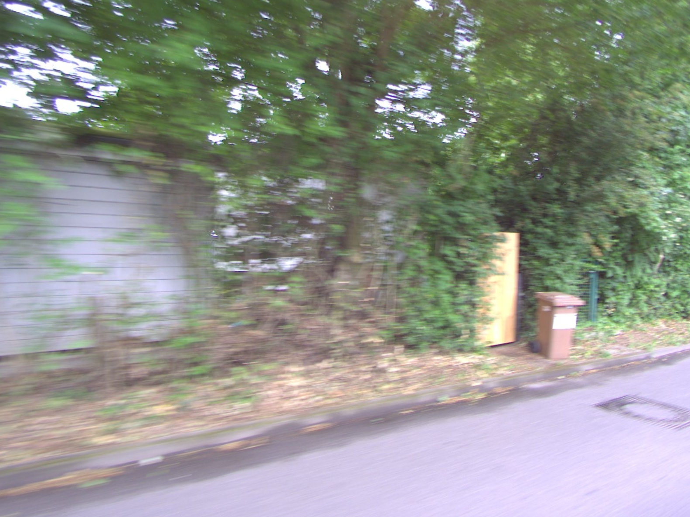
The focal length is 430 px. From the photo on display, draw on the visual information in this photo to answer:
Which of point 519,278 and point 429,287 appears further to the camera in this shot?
point 519,278

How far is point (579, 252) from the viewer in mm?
7251

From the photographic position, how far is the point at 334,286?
5015 mm

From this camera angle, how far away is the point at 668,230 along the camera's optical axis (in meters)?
8.18

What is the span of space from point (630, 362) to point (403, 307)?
3.83 meters

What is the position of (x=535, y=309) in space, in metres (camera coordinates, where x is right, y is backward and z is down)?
(2.90, -6.62, 0.74)

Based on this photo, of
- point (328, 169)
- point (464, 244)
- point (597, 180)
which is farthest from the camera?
point (597, 180)

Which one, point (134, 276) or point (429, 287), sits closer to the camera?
point (134, 276)

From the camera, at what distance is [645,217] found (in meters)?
7.60

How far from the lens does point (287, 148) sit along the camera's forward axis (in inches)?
194

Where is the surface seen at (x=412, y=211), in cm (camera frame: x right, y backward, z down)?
(98, -630, -65)

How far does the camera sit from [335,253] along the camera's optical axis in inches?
199

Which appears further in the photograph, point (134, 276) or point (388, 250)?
point (388, 250)

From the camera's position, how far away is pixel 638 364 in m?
6.56

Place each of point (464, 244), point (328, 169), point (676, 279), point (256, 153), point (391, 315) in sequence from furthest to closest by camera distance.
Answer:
point (676, 279)
point (464, 244)
point (391, 315)
point (328, 169)
point (256, 153)

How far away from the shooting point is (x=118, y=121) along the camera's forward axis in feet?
11.2

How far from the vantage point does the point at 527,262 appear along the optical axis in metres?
6.99

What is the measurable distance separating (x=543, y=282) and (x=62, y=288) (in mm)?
6668

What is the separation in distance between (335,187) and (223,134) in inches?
81.1

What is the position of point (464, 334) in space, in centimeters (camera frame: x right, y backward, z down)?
(173, -629, 106)

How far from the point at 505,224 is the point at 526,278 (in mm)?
1026

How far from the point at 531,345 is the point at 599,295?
3153 millimetres

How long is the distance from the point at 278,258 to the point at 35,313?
2338 millimetres
